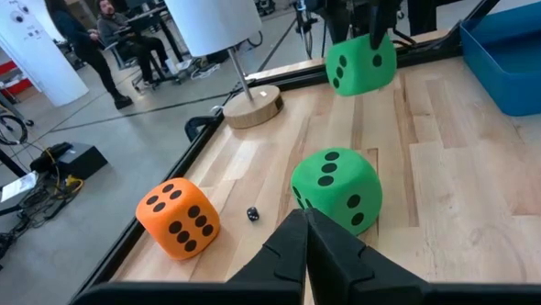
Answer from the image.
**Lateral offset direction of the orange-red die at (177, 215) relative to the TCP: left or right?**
Left!

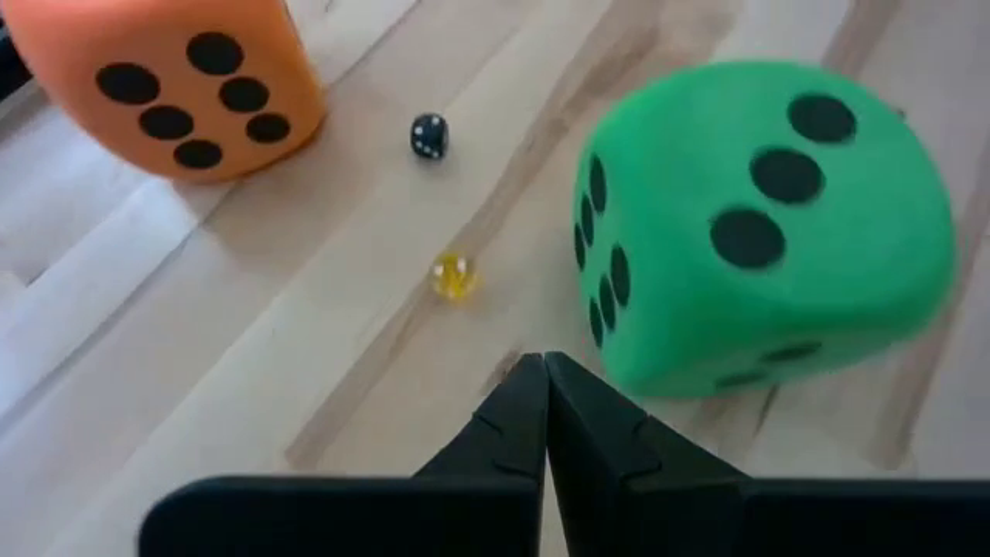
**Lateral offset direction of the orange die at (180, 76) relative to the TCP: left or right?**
Left!

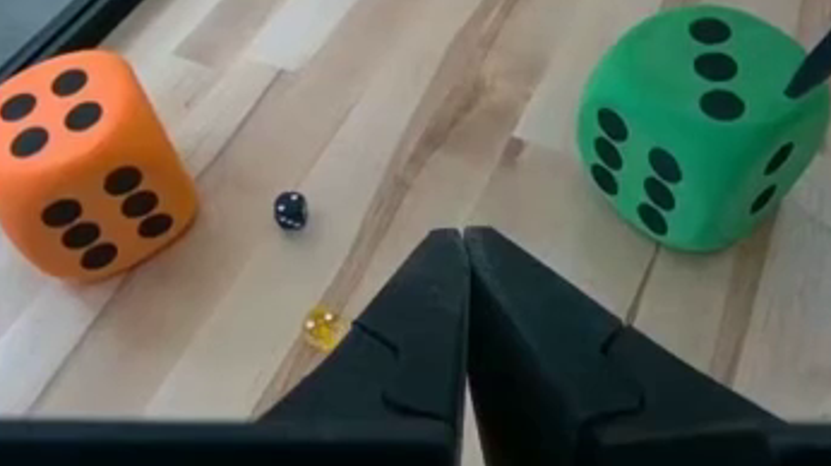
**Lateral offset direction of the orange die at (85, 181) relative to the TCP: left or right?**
Left!

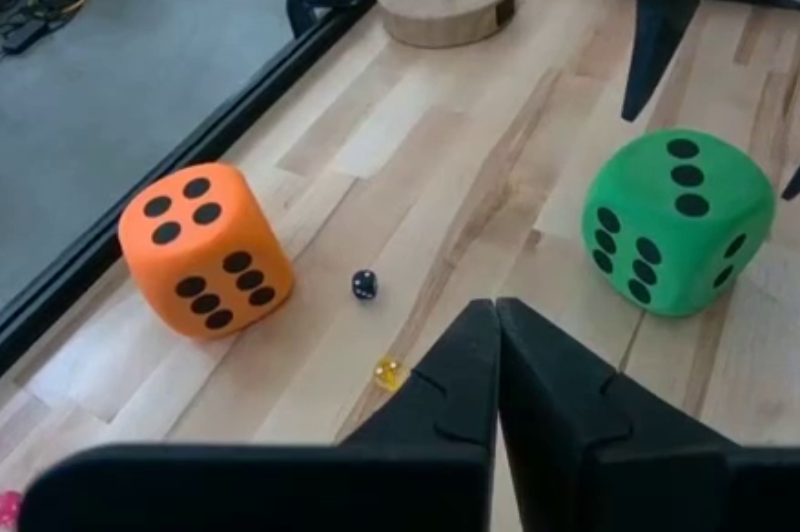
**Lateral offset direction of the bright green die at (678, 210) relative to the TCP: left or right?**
Right!

